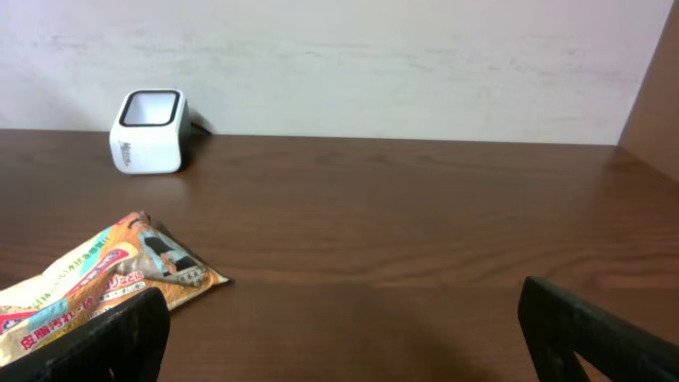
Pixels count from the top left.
Euclidean distance the spot at (434,58) to the spot at (387,162) (meters): 0.18
the spot at (253,66) camera range (meters): 0.54
the spot at (25,110) distance to camera (meters): 0.57
the spot at (511,42) observed depth (meters): 0.52
range the spot at (25,110) to the spot at (228,346) (meters): 0.60
the spot at (281,46) camera depth (meters): 0.52
the spot at (434,58) depth (from camera) (meters): 0.53
nearer of the spot at (387,162) and the spot at (228,346): spot at (228,346)
